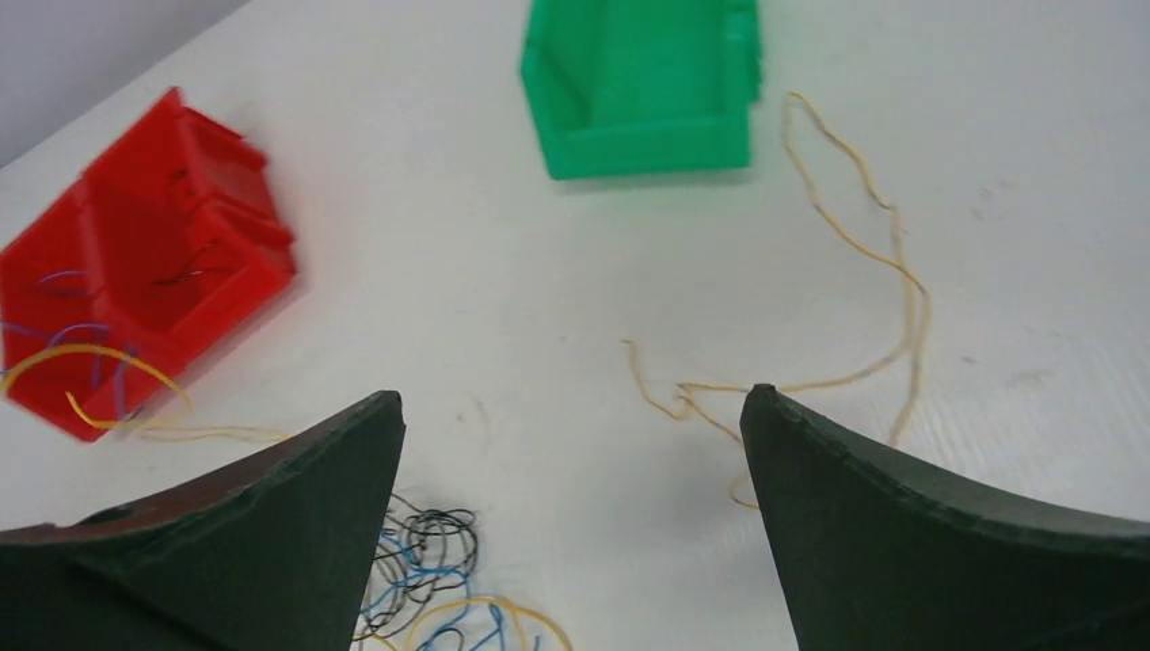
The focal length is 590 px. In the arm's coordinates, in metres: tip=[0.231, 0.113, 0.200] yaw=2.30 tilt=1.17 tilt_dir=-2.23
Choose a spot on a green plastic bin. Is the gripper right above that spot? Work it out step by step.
Green plastic bin: at (640, 73)
Spot straight below the gripper: (712, 442)
Offset right in the picture ≈ -0.030 m
Offset up in the picture ≈ 0.238 m
Picture right, in the arm's axes = (cos(yaw), sin(yaw)) = (cos(2.30), sin(2.30)) = (-0.666, 0.746)
Picture up, in the arm's axes = (-sin(yaw), cos(yaw)) = (-0.746, -0.666)
Move = offset right × picture right + offset up × picture up = -0.030 × (-0.666, 0.746) + 0.238 × (-0.746, -0.666) = (-0.158, -0.181) m
New position = tip + move = (0.231, 0.113) + (-0.158, -0.181) = (0.073, -0.068) m
Length of the move = √((-0.158)² + (-0.181)²) = 0.240 m
Lined up (within 0.02 m)? 0.240 ≥ 0.02, so no
